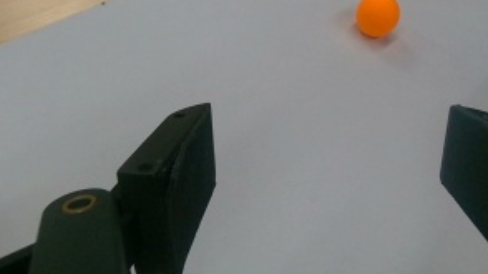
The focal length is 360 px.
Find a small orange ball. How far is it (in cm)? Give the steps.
Location: (379, 14)
Opposite edges: (355, 18), (396, 11)
Apparent span = √((396 − 355)² + (18 − 11)²) = 42 px
True span ≈ 3.6 cm
Depth = focal length × true span ÷ apparent span = 360 × 3.6 ÷ 42 = 30.9 cm
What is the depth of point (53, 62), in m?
0.27
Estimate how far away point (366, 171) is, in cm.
26.0
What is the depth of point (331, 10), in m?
0.36
